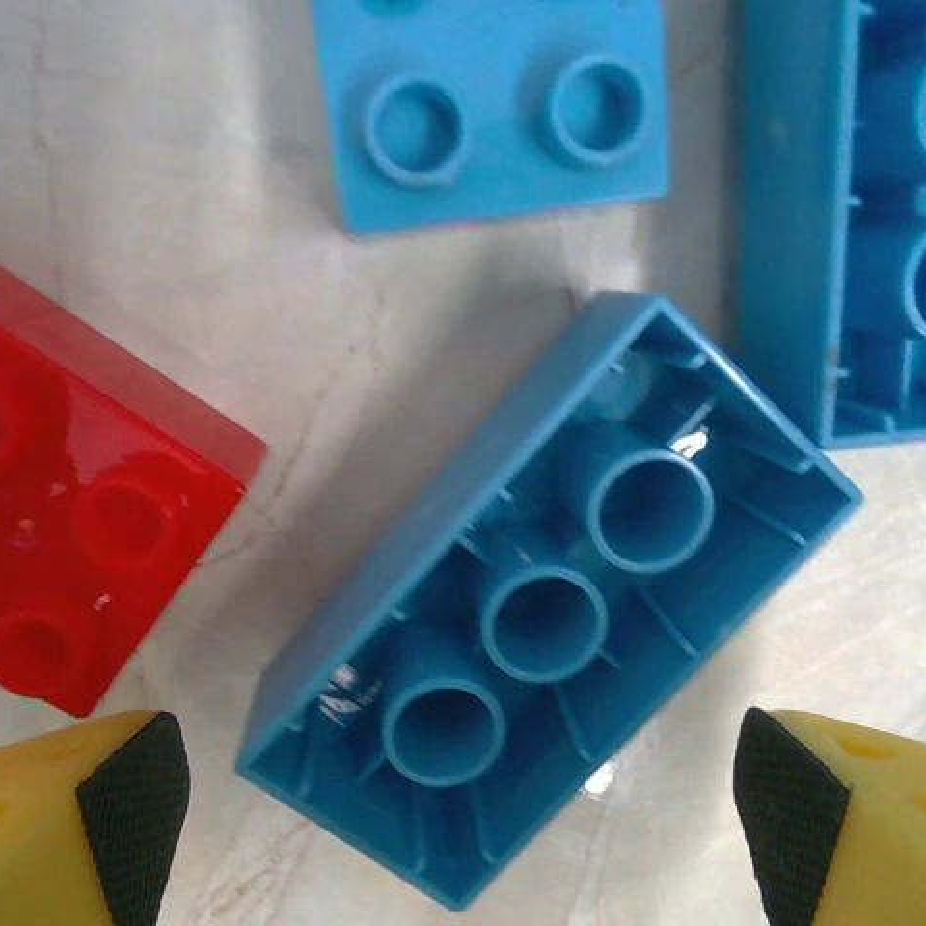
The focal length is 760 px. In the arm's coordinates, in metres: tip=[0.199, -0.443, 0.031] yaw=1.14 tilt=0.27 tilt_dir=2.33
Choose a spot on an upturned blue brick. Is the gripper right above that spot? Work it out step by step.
Upturned blue brick: at (554, 610)
Spot straight below the gripper: (462, 752)
Offset right in the picture ≈ 0.010 m
Offset up in the picture ≈ 0.019 m
Picture right, in the arm's axes = (cos(yaw), sin(yaw)) = (cos(1.14), sin(1.14)) = (0.418, 0.909)
Picture up, in the arm's axes = (-sin(yaw), cos(yaw)) = (-0.909, 0.418)
Move = offset right · picture right + offset up · picture up = 0.010 · (0.418, 0.909) + 0.019 · (-0.909, 0.418) = (-0.013, 0.017) m
Goal = tip + move = (0.199, -0.443) + (-0.013, 0.017) = (0.186, -0.426) m
Length of the move = √((-0.013)² + 0.017²) = 0.021 m
Lined up (within 0.02 m)? 0.021 ≥ 0.02, so no
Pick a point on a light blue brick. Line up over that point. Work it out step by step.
Light blue brick: at (487, 97)
Spot straight below the gripper: (462, 752)
Offset right in the picture ≈ 0.001 m
Offset up in the picture ≈ 0.071 m
Picture right, in the arm's axes = (cos(yaw), sin(yaw)) = (cos(1.14), sin(1.14)) = (0.418, 0.909)
Picture up, in the arm's axes = (-sin(yaw), cos(yaw)) = (-0.909, 0.418)
Move = offset right · picture right + offset up · picture up = 0.001 · (0.418, 0.909) + 0.071 · (-0.909, 0.418) = (-0.064, 0.031) m
Goal = tip + move = (0.199, -0.443) + (-0.064, 0.031) = (0.135, -0.412) m
Length of the move = √((-0.064)² + 0.031²) = 0.071 m
Lined up before moving (within 0.02 m)? 0.071 ≥ 0.02, so no
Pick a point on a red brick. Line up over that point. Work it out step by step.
Red brick: at (24, 541)
Spot straight below the gripper: (462, 752)
Offset right in the picture ≈ -0.045 m
Offset up in the picture ≈ 0.031 m
Picture right, in the arm's axes = (cos(yaw), sin(yaw)) = (cos(1.14), sin(1.14)) = (0.418, 0.909)
Picture up, in the arm's axes = (-sin(yaw), cos(yaw)) = (-0.909, 0.418)
Move = offset right · picture right + offset up · picture up = -0.045 · (0.418, 0.909) + 0.031 · (-0.909, 0.418) = (-0.047, -0.028) m
Goal = tip + move = (0.199, -0.443) + (-0.047, -0.028) = (0.152, -0.471) m
Length of the move = √((-0.047)² + (-0.028)²) = 0.055 m
Lined up before moving (within 0.02 m)? 0.055 ≥ 0.02, so no
